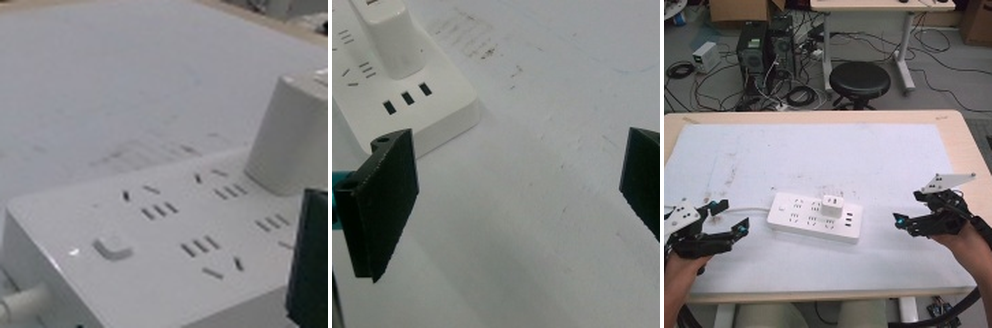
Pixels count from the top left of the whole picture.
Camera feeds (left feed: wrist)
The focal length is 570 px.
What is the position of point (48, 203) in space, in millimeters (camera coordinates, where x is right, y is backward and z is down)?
(-47, -228, 16)

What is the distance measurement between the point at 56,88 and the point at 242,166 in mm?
168

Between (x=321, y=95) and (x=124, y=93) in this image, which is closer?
(x=321, y=95)

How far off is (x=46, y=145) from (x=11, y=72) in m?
0.111

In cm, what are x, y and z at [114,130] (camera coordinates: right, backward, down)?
(-3.3, -36.8, -2.1)

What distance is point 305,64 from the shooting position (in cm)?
56.5

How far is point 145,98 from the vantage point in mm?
423

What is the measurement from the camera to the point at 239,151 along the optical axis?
12.16 inches

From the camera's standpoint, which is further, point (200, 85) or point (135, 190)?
point (200, 85)

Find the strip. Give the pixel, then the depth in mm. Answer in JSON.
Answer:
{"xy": [224, 255], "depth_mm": 227}

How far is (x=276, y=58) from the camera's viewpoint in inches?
22.21

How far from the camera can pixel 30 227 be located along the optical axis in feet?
0.693

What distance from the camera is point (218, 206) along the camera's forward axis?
0.258 metres

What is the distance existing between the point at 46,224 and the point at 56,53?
0.277 meters

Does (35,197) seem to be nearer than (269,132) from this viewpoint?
Yes

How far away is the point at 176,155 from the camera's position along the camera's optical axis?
0.355 m

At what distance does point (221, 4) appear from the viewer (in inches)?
28.20
